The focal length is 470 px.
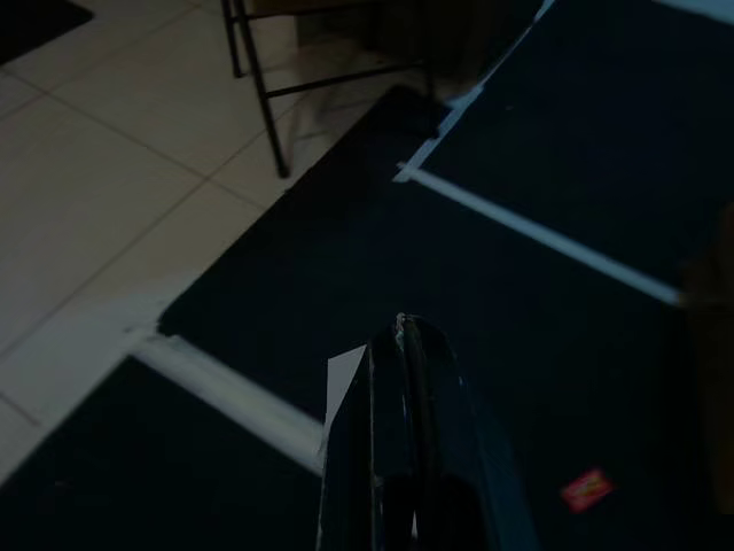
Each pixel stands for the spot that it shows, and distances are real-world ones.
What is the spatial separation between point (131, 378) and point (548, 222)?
86.4cm

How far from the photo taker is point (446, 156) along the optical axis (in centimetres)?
109.7

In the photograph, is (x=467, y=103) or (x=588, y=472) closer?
(x=588, y=472)

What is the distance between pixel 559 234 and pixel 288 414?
659 mm

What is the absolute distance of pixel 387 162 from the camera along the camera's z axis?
1079mm

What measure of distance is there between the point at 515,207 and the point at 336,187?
0.395 m

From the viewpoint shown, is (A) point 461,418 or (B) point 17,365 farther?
(B) point 17,365

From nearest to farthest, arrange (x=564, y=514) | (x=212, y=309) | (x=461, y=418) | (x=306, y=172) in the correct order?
(x=461, y=418), (x=564, y=514), (x=212, y=309), (x=306, y=172)

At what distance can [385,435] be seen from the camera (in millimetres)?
70

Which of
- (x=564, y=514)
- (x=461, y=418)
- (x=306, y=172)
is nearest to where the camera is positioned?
(x=461, y=418)

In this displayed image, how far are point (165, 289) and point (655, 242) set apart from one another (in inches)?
39.49

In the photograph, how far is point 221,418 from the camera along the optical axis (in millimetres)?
738

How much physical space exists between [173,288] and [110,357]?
0.159m

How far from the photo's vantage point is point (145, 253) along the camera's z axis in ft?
3.006

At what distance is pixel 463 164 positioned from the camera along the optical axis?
1084mm

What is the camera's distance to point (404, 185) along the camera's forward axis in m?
1.038

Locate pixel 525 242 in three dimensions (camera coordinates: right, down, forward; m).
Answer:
(0.330, -0.057, 0.964)

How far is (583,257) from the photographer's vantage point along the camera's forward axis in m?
0.948

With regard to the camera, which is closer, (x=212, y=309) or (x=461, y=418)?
(x=461, y=418)

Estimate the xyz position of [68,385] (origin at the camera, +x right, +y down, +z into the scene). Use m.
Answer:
(-0.501, 0.192, 0.774)

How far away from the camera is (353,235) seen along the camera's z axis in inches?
37.49

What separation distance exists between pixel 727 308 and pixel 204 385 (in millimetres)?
889

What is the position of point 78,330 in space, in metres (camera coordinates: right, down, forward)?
(-0.518, 0.107, 0.828)
